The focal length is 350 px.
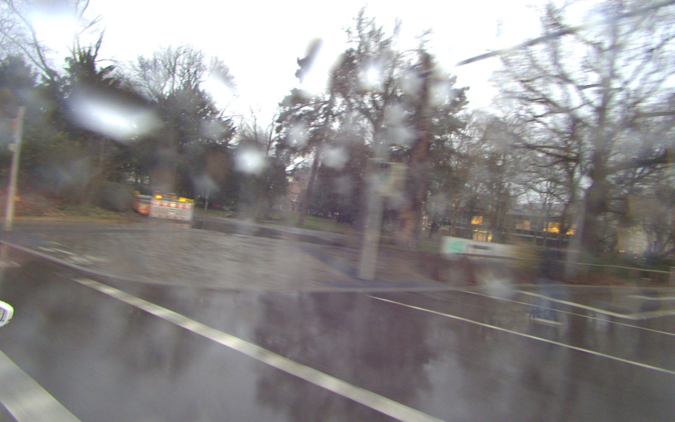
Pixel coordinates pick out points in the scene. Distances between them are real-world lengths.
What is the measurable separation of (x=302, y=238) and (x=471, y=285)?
35.5 m

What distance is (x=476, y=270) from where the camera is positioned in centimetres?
1246

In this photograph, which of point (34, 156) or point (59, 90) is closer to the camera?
point (34, 156)

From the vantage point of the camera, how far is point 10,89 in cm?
1730

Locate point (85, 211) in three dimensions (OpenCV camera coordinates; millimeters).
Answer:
(-10751, -361, 14694)

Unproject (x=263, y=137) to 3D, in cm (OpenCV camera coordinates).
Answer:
(-697, -740, 3211)

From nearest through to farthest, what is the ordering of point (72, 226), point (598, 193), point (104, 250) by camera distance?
1. point (104, 250)
2. point (72, 226)
3. point (598, 193)

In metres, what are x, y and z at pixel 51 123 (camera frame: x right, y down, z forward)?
(-15.65, -5.05, 18.87)

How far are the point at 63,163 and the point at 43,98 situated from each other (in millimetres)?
7114

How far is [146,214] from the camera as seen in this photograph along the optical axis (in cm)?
2001

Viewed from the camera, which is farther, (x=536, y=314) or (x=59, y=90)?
(x=59, y=90)

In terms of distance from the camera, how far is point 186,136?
44158 millimetres

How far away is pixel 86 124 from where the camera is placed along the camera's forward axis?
2306cm

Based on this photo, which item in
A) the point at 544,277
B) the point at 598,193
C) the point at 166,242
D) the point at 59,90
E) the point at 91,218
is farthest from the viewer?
the point at 59,90

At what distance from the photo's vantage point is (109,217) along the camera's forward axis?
14.8 metres

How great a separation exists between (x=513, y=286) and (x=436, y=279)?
2.56 meters

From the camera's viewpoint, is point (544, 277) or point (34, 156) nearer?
point (544, 277)

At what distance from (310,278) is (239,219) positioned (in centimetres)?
2966

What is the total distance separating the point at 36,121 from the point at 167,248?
14596 millimetres

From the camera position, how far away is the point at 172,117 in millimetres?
38717

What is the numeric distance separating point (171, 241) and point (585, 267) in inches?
704

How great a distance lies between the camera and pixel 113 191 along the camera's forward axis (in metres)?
16.1

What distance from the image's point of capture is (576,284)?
46.9 feet
